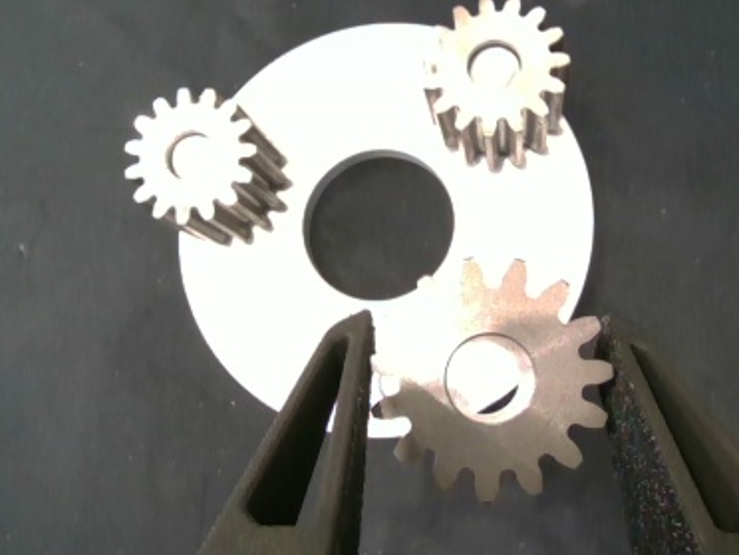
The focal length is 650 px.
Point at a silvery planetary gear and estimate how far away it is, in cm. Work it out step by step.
Location: (481, 442)
Endpoints: (492, 289), (492, 500)
Span in the image = 500 - 289 = 211 px
Real span: about 3.6 cm
Depth = focal length * real span / span in the image = 650 * 3.6 / 211 = 11.1 cm
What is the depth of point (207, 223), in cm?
20.2
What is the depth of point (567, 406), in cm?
10.9
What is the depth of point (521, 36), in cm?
18.4
